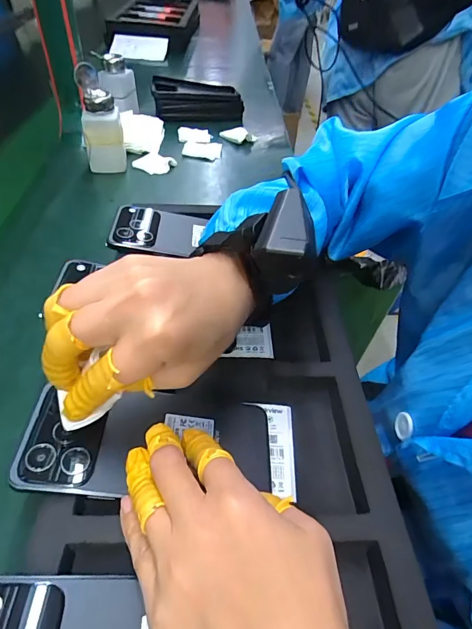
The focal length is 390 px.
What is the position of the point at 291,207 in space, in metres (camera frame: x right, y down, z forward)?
(0.034, -0.066, 0.241)

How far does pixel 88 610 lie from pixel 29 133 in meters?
0.756

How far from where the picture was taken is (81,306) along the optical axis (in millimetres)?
206

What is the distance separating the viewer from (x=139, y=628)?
0.638 ft

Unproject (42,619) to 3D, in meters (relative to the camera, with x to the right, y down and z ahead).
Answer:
(-0.094, 0.148, 0.186)

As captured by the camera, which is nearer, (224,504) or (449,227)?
(224,504)

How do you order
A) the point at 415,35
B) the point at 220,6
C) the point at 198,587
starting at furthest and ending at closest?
the point at 220,6 → the point at 415,35 → the point at 198,587

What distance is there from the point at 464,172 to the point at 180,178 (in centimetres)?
41.9

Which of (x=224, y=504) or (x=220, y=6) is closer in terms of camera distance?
(x=224, y=504)

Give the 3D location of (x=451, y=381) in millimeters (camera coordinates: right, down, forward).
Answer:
(137, 43, 247)

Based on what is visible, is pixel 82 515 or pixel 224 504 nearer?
pixel 224 504

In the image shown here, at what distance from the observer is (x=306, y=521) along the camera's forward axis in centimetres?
19.7

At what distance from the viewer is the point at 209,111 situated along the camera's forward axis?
2.349ft

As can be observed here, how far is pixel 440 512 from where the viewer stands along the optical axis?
0.230 metres

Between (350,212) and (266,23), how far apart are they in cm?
245.0

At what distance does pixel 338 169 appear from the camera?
1.041 ft

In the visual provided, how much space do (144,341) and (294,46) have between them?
2.283m

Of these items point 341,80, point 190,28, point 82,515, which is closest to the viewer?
point 82,515

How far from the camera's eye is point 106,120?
20.68 inches

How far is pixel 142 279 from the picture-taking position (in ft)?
0.676

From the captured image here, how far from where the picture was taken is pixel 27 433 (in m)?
0.240

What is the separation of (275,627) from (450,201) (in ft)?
0.827

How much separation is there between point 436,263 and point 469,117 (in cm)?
9.8
